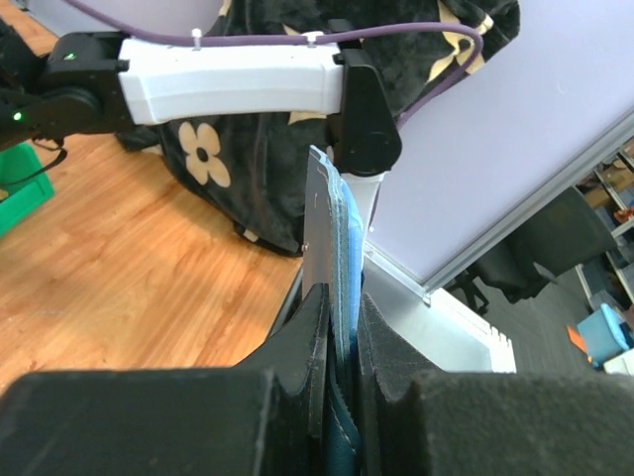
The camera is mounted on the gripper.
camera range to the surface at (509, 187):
82 centimeters
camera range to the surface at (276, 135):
62 centimeters
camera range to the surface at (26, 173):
54 centimeters
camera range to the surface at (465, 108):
76 centimeters
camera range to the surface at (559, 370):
304 centimeters
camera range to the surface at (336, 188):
13 centimeters
